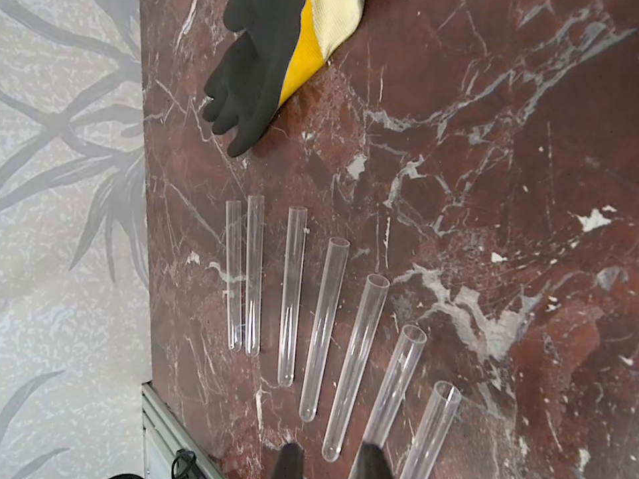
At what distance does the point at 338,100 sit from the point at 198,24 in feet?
0.955

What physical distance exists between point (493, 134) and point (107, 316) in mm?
750

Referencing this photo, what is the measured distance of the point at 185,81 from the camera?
567mm

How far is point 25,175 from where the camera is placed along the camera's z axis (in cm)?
70.7

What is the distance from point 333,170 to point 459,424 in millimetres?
177

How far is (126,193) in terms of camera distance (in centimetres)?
78.6

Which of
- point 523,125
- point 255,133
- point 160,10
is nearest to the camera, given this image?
point 523,125

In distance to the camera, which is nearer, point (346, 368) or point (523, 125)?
point (523, 125)

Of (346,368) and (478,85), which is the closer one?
(478,85)

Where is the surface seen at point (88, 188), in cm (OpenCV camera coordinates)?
(-38.7, -8.3, 75.6)

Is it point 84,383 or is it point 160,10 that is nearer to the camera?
point 160,10

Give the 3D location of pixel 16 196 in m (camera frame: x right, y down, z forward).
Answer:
(-0.470, -0.065, 0.703)

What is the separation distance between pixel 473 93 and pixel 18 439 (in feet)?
2.771

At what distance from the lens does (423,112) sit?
0.259 metres

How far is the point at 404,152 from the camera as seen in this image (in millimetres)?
274

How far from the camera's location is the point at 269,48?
14.25 inches

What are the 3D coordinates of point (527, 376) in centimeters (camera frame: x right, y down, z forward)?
(10.2, 6.2, 22.2)

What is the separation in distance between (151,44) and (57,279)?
15.21 inches

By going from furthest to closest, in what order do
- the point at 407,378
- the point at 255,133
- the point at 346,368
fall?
the point at 255,133 → the point at 346,368 → the point at 407,378

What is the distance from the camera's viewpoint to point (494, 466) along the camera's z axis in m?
0.244

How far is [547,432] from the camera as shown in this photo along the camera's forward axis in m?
0.217

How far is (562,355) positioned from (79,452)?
83.8 cm

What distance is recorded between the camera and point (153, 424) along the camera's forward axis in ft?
2.573
